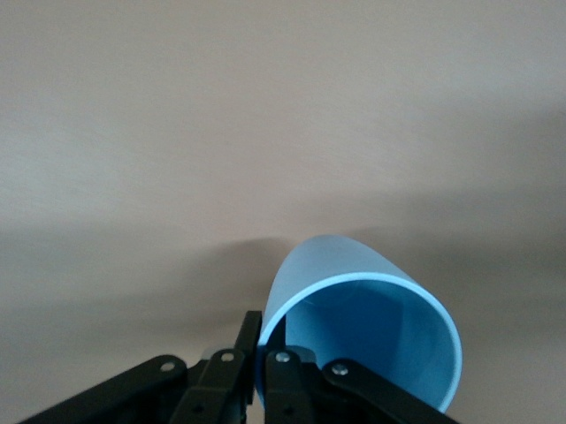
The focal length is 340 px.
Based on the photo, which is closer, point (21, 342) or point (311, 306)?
point (311, 306)

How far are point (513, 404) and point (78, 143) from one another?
449 millimetres

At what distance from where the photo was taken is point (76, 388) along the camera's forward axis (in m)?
0.276

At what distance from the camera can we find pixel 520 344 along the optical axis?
32.0cm

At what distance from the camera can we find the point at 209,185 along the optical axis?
277mm

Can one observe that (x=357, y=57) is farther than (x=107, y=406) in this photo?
Yes

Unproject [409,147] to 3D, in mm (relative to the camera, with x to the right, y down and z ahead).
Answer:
(107, -59, 295)

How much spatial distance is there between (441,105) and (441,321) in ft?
0.751

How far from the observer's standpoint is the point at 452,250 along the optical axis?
30.6cm

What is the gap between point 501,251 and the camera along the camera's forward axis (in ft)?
1.023

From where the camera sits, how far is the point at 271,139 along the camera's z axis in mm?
281

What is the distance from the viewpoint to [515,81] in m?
0.303

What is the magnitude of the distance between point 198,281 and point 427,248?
200 mm

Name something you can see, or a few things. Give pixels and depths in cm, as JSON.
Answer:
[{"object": "blue cup", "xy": [363, 331], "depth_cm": 19.2}, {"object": "worktop", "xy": [264, 116], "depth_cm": 27.9}]

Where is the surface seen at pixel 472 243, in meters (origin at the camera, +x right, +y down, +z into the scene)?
(0.169, 0.025, 0.308)

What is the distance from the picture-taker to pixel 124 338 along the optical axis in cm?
27.8

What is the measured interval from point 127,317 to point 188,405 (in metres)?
0.216

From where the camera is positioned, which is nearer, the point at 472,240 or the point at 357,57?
the point at 357,57
